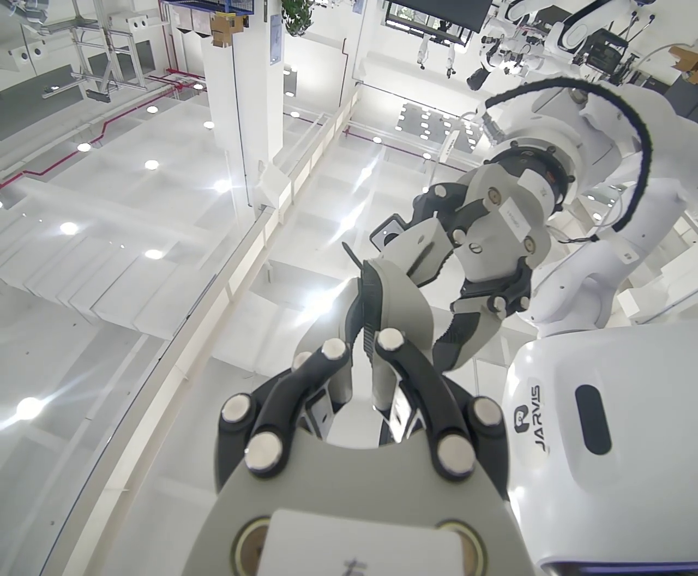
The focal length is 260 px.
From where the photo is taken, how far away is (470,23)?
108.5cm

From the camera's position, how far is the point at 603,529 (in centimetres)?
21.3

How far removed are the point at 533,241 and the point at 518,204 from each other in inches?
1.06

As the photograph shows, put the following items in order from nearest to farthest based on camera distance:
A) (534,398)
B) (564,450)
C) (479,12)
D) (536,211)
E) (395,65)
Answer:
(536,211)
(564,450)
(534,398)
(479,12)
(395,65)

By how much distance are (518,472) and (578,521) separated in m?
0.075

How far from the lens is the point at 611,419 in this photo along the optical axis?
0.252 meters

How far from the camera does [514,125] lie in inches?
8.15

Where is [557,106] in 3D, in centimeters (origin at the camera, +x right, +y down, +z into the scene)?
(16.3, -14.0, 20.3)

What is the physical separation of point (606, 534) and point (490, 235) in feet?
1.009

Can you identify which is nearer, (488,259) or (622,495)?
(488,259)

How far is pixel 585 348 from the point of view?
0.313 m

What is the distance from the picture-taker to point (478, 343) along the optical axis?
0.179 metres

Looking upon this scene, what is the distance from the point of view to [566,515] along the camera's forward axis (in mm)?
241

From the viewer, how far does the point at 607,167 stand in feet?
0.731

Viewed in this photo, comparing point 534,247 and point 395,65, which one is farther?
point 395,65

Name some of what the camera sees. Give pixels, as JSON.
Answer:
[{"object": "zip tie", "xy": [351, 258]}]

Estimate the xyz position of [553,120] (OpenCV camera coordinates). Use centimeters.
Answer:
(15.2, -12.3, 19.5)

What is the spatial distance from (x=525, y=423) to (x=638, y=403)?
115mm
